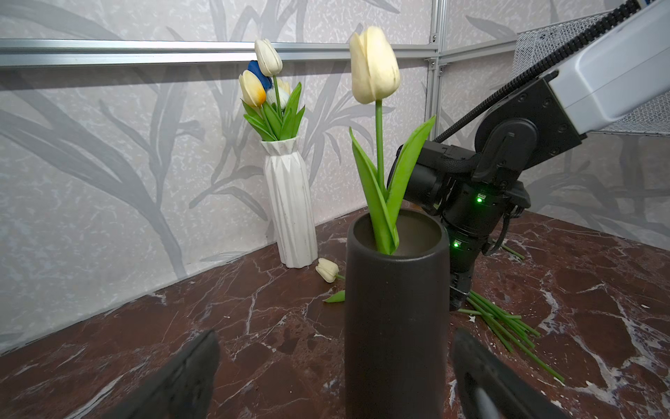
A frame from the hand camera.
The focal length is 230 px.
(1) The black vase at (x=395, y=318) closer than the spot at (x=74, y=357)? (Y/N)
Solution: Y.
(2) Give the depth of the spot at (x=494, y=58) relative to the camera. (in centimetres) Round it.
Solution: 62 cm, roughly.
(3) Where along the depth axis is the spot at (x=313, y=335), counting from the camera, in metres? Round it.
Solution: 0.35 m.
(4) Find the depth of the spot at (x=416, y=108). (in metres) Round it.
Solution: It's 0.78 m away.
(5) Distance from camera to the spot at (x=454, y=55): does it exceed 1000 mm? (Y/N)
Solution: N.
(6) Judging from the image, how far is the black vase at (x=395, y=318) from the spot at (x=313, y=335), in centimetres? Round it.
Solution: Approximately 24 cm.
